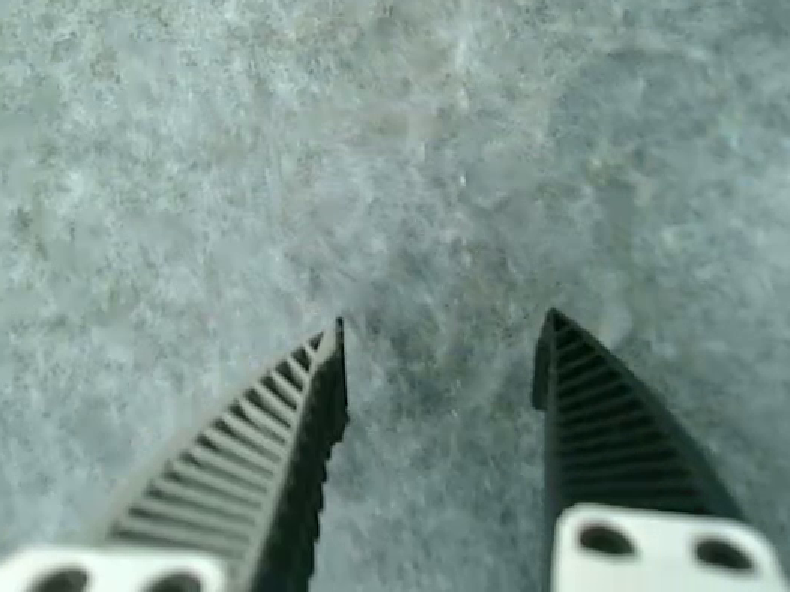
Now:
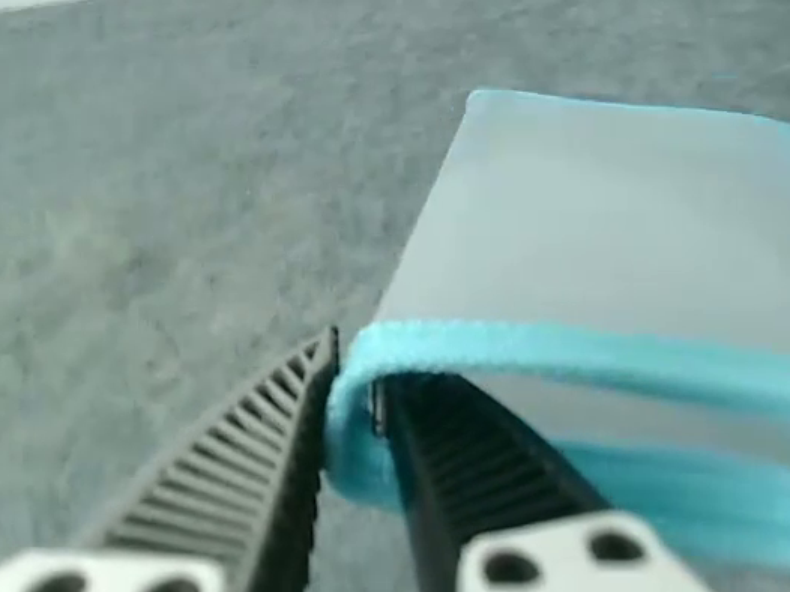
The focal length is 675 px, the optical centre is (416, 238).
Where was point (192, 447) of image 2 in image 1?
on the gripper
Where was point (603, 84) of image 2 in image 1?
out of view
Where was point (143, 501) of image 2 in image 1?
on the gripper
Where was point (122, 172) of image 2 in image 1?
out of view
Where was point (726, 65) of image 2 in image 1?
out of view
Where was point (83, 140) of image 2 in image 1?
out of view
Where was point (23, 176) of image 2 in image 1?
out of view
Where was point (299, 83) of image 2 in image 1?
out of view
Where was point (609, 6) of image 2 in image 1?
out of view
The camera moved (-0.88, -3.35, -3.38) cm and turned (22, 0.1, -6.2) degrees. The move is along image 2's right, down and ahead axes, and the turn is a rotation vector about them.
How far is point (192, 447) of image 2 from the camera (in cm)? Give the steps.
In image 1: it moves with the camera, so can't triangulate
Estimated depth ≈ 9.3 cm
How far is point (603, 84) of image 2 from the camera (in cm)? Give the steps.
In image 1: out of view, so can't triangulate
Estimated depth ≈ 27.9 cm
